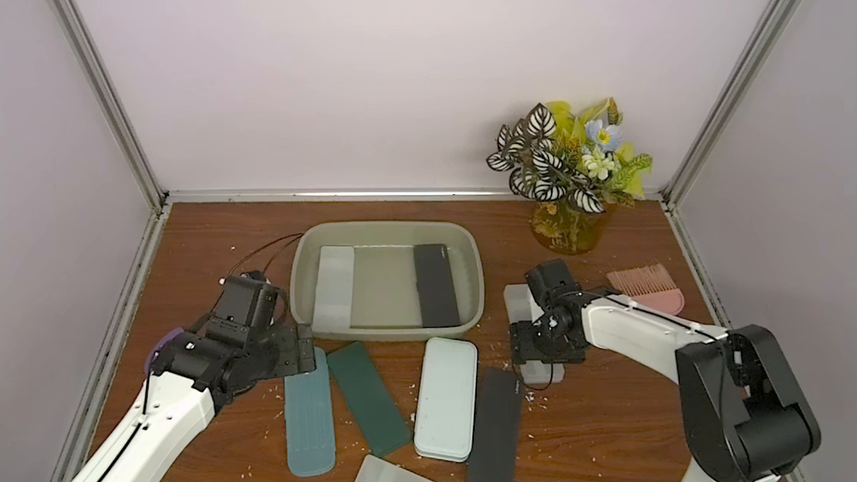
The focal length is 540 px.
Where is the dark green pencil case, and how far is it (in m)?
(382, 426), 0.895 m
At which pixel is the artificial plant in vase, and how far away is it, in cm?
(574, 169), 93.1 cm
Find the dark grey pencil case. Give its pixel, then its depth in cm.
(493, 447), 85.6 cm
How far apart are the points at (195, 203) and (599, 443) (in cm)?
95.7
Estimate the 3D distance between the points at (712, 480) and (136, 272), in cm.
108.6
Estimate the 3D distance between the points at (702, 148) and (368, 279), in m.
0.742
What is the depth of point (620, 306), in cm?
65.4
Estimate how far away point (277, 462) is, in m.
0.863
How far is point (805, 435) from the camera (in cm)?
49.0
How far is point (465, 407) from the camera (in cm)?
89.1
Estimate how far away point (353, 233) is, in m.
1.090
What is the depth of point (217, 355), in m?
0.559
